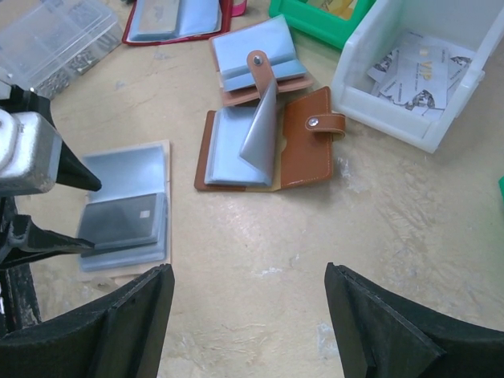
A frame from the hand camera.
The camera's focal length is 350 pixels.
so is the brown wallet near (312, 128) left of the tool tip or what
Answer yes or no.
no
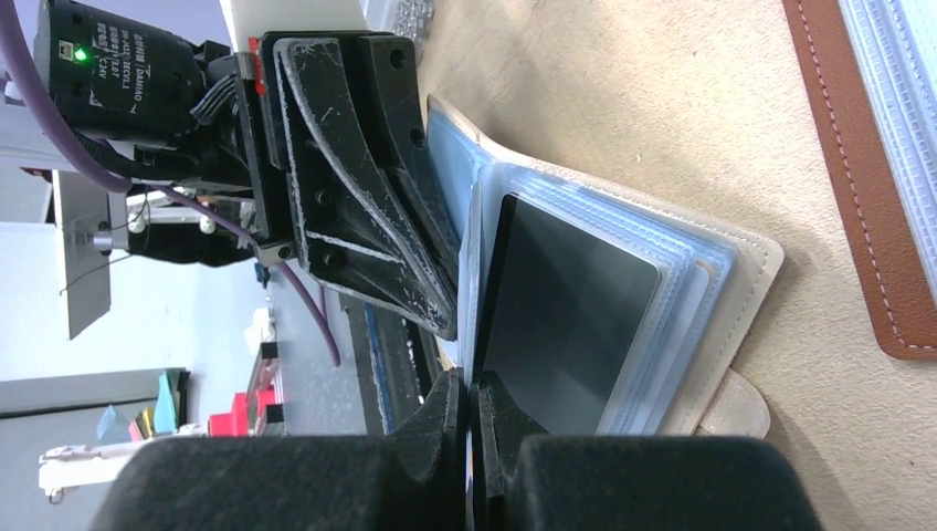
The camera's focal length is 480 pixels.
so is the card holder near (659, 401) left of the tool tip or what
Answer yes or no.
no
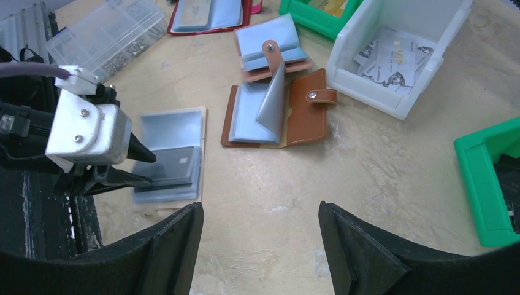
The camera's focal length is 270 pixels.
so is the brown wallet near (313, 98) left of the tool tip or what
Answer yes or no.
no
